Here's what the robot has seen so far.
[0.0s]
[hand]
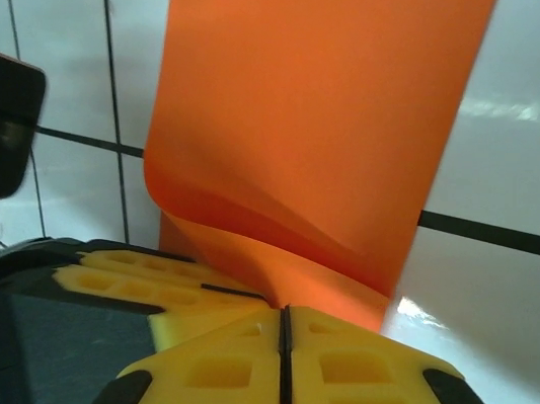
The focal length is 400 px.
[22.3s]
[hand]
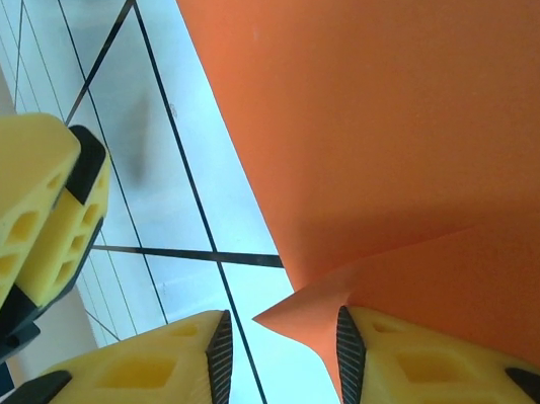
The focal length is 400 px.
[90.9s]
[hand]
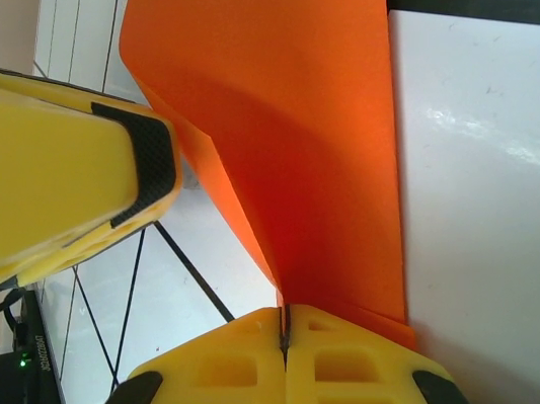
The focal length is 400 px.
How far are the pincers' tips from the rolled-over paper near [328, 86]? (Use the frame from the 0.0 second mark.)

0.060m

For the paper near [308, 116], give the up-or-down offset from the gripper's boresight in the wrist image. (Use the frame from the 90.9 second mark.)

Up by 0.042m

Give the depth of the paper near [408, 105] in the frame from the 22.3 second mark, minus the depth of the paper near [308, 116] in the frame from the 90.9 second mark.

-0.031m

